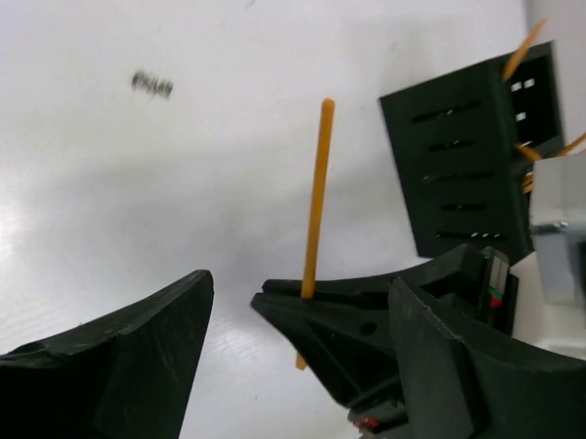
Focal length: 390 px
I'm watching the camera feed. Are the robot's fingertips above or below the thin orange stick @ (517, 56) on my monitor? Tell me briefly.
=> In the photo, the robot's fingertips are below the thin orange stick @ (517, 56).
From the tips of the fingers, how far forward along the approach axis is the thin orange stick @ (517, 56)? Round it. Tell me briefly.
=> Around 0.22 meters to go.
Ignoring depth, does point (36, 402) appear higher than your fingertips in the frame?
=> No.
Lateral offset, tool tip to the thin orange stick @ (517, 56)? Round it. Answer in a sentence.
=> It's 0.17 meters to the right.
